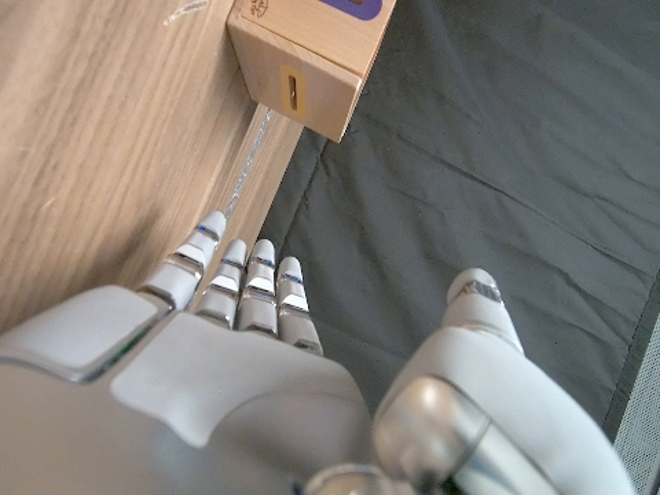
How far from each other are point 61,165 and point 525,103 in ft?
2.701

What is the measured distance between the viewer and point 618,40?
74.6 centimetres

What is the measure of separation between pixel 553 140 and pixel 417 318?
450 mm

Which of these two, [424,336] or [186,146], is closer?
[186,146]

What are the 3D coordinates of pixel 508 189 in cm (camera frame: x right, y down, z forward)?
(36.0, -11.0, 68.3)

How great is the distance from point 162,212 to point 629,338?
894mm

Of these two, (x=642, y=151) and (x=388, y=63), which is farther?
(x=642, y=151)

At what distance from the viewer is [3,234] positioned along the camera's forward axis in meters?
0.093

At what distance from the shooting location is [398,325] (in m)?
0.629

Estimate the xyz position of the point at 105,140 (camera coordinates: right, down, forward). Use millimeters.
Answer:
(-98, -43, 124)

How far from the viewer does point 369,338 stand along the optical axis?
617 mm

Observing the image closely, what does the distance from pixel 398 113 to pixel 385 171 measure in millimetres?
115

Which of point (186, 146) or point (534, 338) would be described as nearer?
point (186, 146)

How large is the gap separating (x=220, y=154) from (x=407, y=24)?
608mm

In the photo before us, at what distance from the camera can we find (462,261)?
65.7 centimetres

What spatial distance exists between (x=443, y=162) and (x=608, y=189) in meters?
0.353

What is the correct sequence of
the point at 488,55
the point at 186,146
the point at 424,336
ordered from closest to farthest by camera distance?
the point at 186,146, the point at 424,336, the point at 488,55

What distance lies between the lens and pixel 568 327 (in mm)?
678

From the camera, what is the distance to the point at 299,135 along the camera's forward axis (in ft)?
1.952

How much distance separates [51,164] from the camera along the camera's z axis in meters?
0.102

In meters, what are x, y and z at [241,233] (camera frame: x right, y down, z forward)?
(-0.132, -0.019, 0.438)

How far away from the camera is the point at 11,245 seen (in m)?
0.097

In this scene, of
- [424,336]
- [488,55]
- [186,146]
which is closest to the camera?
[186,146]
